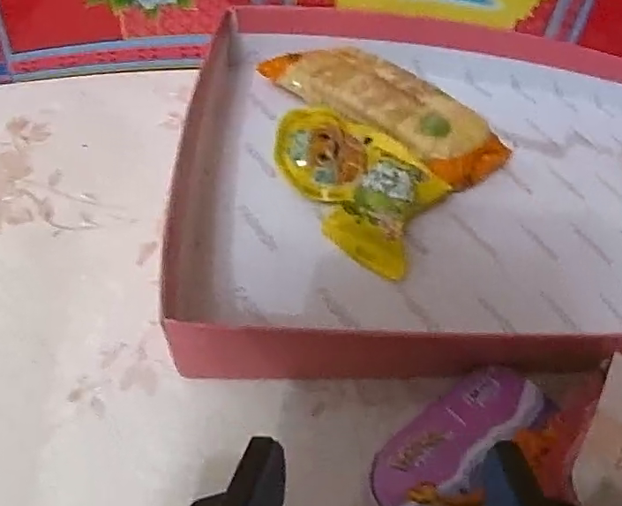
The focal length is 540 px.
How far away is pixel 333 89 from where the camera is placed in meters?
0.214

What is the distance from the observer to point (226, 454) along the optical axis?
0.471 ft

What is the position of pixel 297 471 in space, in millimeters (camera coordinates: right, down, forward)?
(-5, 60, 141)

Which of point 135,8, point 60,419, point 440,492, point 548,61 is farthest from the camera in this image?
point 548,61

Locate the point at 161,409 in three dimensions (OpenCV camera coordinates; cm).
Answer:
(-4.5, 4.5, 15.1)

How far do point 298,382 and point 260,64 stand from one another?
0.146m

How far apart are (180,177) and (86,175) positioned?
0.218 ft

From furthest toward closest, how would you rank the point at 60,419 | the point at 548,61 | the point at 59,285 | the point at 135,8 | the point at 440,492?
the point at 548,61 > the point at 135,8 > the point at 59,285 > the point at 60,419 > the point at 440,492

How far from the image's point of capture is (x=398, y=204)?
0.179m

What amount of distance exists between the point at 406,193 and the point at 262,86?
10.3 cm

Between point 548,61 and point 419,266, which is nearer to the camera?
point 419,266

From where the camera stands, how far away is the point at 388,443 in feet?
0.444

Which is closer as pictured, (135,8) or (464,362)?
(464,362)

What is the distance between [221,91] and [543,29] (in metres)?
0.165

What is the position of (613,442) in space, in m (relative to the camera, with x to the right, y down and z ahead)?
(0.063, 0.039, 0.095)

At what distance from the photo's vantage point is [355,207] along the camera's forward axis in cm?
18.1

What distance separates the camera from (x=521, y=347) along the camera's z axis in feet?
0.470

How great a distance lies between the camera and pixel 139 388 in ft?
0.505

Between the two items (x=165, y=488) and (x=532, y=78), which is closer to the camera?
(x=165, y=488)

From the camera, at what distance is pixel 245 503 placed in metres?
0.082

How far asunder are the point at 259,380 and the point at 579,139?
19.8 centimetres

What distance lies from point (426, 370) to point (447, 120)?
0.102m

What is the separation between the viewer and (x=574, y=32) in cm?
24.5
